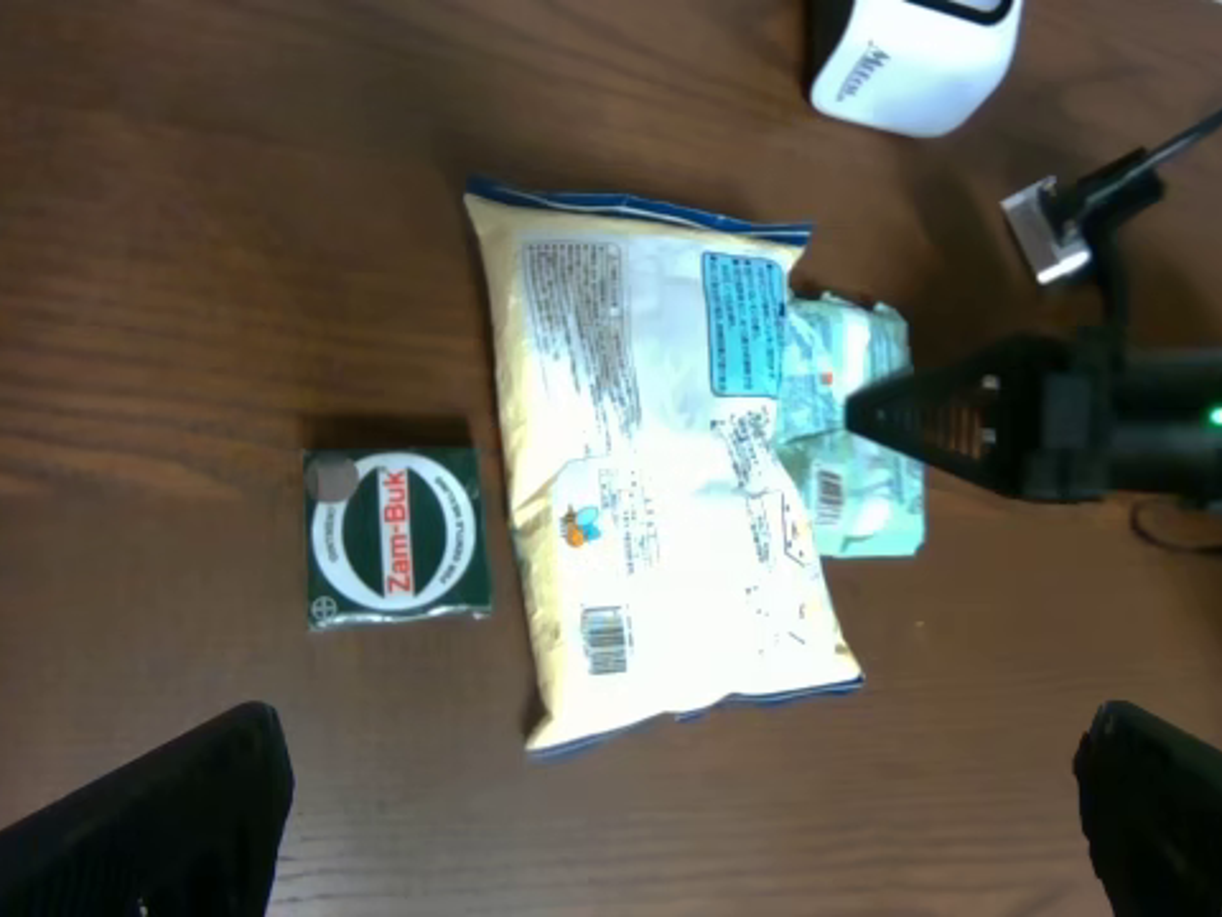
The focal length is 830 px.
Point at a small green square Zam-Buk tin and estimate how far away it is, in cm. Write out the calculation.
Location: (395, 500)
Opposite edges: (309, 540), (482, 534)
Size in the image = √((482 − 309)² + (540 − 534)²) = 173 px
Real size ≈ 5.9 cm
Distance = focal length × real size / size in the image = 830 × 5.9 / 173 = 28.3 cm
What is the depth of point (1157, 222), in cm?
49.4
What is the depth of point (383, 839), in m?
0.297
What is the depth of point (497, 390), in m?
0.318
